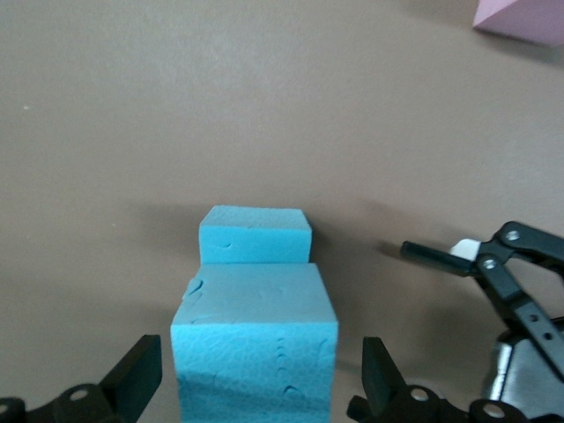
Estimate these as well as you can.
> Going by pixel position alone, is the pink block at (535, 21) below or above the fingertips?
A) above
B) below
A) above
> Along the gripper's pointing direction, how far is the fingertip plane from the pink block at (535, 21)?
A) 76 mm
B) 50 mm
B) 50 mm
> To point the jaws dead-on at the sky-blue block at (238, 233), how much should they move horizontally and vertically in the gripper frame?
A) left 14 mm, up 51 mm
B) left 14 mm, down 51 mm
A) left 14 mm, up 51 mm
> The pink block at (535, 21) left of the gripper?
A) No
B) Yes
A) No
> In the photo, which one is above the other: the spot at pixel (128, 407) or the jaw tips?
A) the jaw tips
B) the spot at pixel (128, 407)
A) the jaw tips
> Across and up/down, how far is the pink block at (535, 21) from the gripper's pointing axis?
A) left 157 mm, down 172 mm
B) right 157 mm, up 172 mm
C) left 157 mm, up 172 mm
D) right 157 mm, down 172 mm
B) right 157 mm, up 172 mm
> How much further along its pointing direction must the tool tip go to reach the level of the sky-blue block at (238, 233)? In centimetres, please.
1.7 cm.
